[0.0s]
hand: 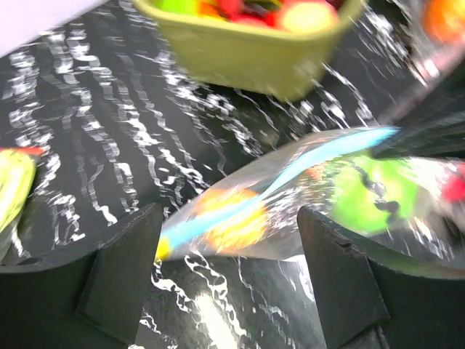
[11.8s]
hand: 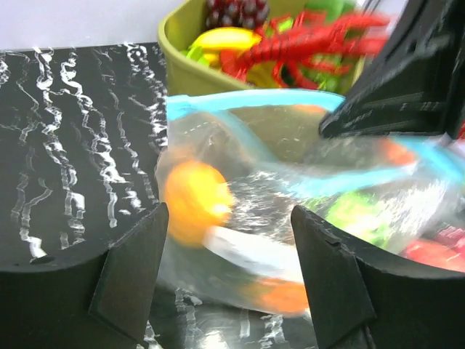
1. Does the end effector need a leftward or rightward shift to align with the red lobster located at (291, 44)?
Right.
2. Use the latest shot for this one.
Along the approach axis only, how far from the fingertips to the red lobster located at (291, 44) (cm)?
32.8 cm.
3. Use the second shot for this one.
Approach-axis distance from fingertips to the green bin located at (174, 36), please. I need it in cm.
32.9 cm.
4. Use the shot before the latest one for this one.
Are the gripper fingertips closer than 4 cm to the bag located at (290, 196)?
No.
